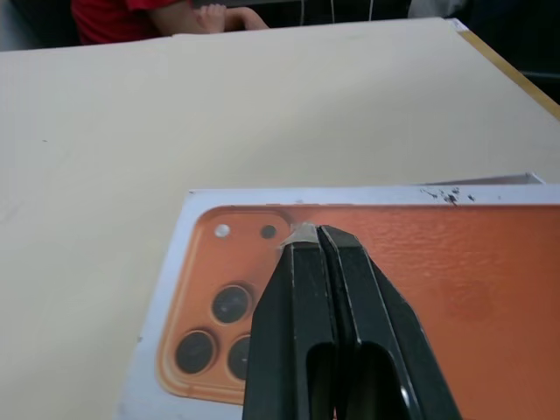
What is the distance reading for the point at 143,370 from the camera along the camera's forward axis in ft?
0.45

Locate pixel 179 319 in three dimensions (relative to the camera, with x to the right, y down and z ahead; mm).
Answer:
(-44, 47, 150)

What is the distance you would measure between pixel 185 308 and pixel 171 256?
3.4 cm

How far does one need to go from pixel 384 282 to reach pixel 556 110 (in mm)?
310

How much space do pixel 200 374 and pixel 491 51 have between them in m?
0.44

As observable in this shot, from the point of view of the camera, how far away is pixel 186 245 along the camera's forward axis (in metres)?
0.18

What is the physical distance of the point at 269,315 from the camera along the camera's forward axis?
0.07m

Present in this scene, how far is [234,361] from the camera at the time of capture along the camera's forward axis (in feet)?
0.43

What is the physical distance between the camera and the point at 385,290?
68mm

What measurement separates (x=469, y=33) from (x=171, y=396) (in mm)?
502

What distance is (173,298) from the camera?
0.16m

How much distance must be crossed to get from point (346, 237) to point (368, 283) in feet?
0.06

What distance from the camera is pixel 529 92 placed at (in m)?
0.30

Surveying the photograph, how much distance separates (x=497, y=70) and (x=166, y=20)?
2.443 ft

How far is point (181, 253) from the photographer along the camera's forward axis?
0.18m

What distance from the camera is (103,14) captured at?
805 millimetres

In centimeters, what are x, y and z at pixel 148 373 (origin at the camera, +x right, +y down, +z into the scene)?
(-5.3, 6.5, 13.7)

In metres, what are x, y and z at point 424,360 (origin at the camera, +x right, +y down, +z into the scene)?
(0.025, 0.025, 0.058)
